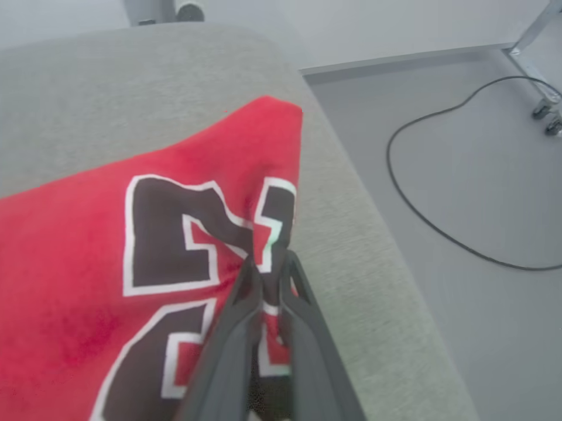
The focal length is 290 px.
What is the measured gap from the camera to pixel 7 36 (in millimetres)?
348

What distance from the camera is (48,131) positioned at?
8.60 inches

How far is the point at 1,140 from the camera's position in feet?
0.693

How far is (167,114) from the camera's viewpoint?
8.94 inches

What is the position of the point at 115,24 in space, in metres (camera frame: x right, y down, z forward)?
(-0.245, -0.275, 0.400)

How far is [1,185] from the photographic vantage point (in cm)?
19.3

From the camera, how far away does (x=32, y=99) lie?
230 millimetres

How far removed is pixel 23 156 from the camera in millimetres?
207

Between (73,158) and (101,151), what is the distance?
0.072 ft

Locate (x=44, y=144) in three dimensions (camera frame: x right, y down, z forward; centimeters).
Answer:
(-18.8, -5.2, 21.3)

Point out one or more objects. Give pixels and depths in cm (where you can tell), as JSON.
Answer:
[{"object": "shirt", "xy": [66, 264]}, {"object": "floor", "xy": [475, 327]}, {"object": "cushion", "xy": [66, 76], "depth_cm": 23.3}]

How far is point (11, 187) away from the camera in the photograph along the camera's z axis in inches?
7.61
